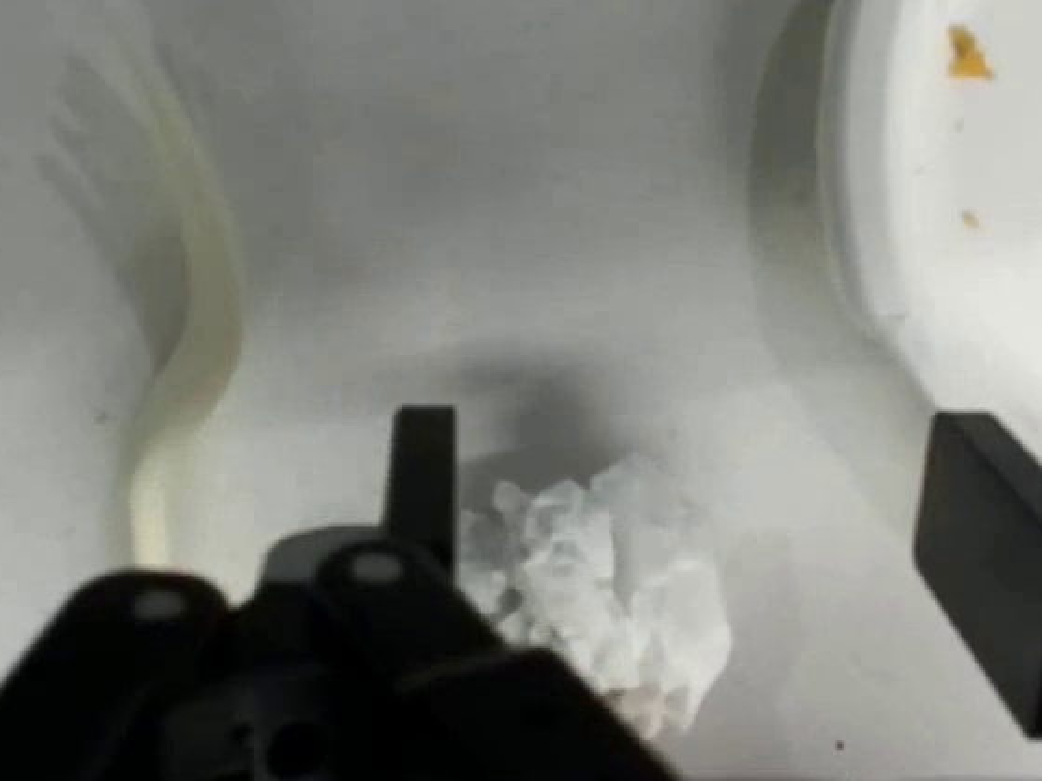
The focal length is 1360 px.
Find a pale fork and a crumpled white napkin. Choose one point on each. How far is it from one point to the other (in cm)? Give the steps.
Pale fork: at (208, 311), depth ≈ 18.3 cm
Crumpled white napkin: at (628, 593), depth ≈ 17.1 cm
Offset in the image plane ≈ 6.5 cm
Depth offset = 18.3 − 17.1 = 1.2 cm
Total distance = √(offset in the image plane² + depth offset²) = √(6.5² + 1.2²) = 6.6 cm
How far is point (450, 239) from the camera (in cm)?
18.9
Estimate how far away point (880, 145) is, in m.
0.181
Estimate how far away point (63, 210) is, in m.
0.182
